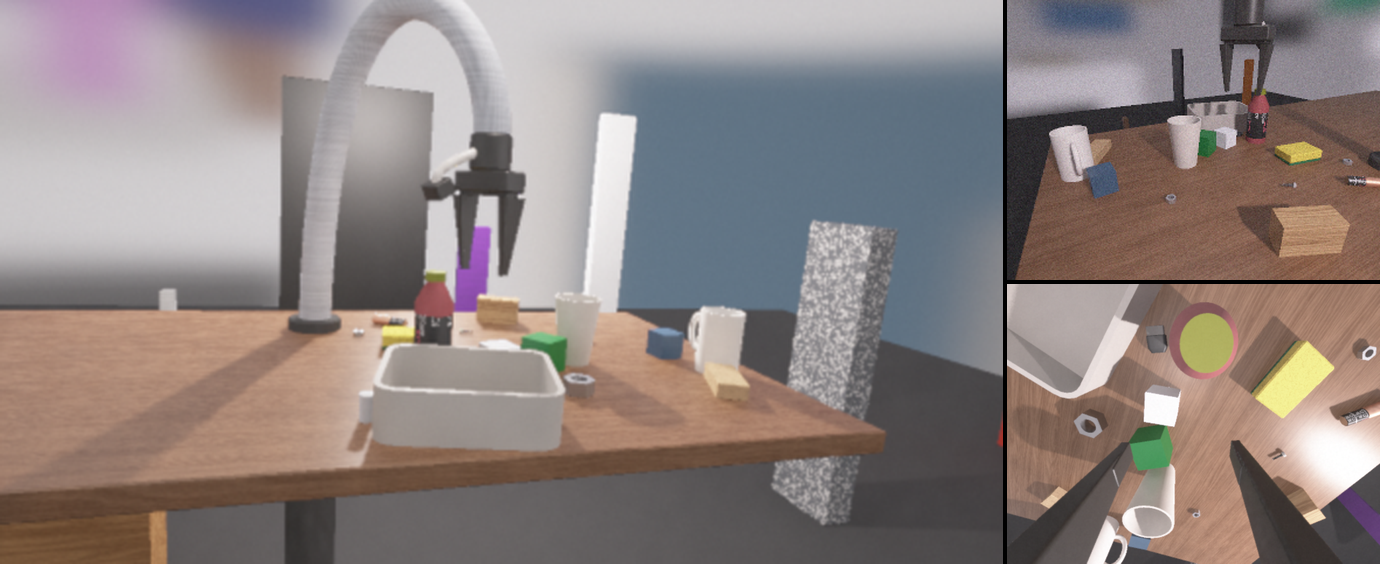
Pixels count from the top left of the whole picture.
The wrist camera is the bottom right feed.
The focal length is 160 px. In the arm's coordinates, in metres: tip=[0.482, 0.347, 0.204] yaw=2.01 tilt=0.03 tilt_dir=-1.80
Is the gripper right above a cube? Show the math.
Cube: at (1161, 405)
Going straight down, the gripper lands at: (1188, 395)
Error right in the image ~ -0.034 m
Error up in the image ~ 0.000 m
Image right, in the arm's axes = (cos(yaw), sin(yaw)) = (cos(2.01), sin(2.01)) = (-0.425, 0.905)
Image up, in the arm's axes = (-sin(yaw), cos(yaw)) = (-0.905, -0.425)
Move = error right * image right + error up * image up = -0.034 * (-0.425, 0.905) + 0.000 * (-0.905, -0.425) = (0.014, -0.031) m
Target = tip + move = (0.482, 0.347) + (0.014, -0.031) = (0.496, 0.316) m
Distance to move = sqrt(0.014**2 + (-0.031)**2) = 0.034 m
Lined up (within 0.02 m)? 0.034 >= 0.02, so no
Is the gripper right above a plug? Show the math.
Plug: at (1156, 338)
Going straight down, the gripper lands at: (1188, 395)
Error right in the image ~ -0.038 m
Error up in the image ~ 0.079 m
Image right, in the arm's axes = (cos(yaw), sin(yaw)) = (cos(2.01), sin(2.01)) = (-0.425, 0.905)
Image up, in the arm's axes = (-sin(yaw), cos(yaw)) = (-0.905, -0.425)
Move = error right * image right + error up * image up = -0.038 * (-0.425, 0.905) + 0.079 * (-0.905, -0.425) = (-0.055, -0.068) m
Target = tip + move = (0.482, 0.347) + (-0.055, -0.068) = (0.427, 0.279) m
Distance to move = sqrt((-0.055)**2 + (-0.068)**2) = 0.087 m
Lined up (within 0.02 m)? 0.087 >= 0.02, so no
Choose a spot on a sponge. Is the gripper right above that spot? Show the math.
Sponge: at (1292, 378)
Going straight down, the gripper lands at: (1188, 395)
Error right in the image ~ 0.139 m
Error up in the image ~ 0.028 m
Image right, in the arm's axes = (cos(yaw), sin(yaw)) = (cos(2.01), sin(2.01)) = (-0.425, 0.905)
Image up, in the arm's axes = (-sin(yaw), cos(yaw)) = (-0.905, -0.425)
Move = error right * image right + error up * image up = 0.139 * (-0.425, 0.905) + 0.028 * (-0.905, -0.425) = (-0.084, 0.114) m
Target = tip + move = (0.482, 0.347) + (-0.084, 0.114) = (0.398, 0.461) m
Distance to move = sqrt((-0.084)**2 + 0.114**2) = 0.142 m
Lined up (within 0.02 m)? 0.142 >= 0.02, so no
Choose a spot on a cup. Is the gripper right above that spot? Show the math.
Cup: at (1153, 497)
Going straight down, the gripper lands at: (1188, 395)
Error right in the image ~ -0.050 m
Error up in the image ~ -0.120 m
Image right, in the arm's axes = (cos(yaw), sin(yaw)) = (cos(2.01), sin(2.01)) = (-0.425, 0.905)
Image up, in the arm's axes = (-sin(yaw), cos(yaw)) = (-0.905, -0.425)
Move = error right * image right + error up * image up = -0.050 * (-0.425, 0.905) + (-0.120) * (-0.905, -0.425) = (0.130, 0.006) m
Target = tip + move = (0.482, 0.347) + (0.130, 0.006) = (0.612, 0.353) m
Distance to move = sqrt(0.130**2 + 0.006**2) = 0.130 m
Lined up (within 0.02 m)? 0.130 >= 0.02, so no
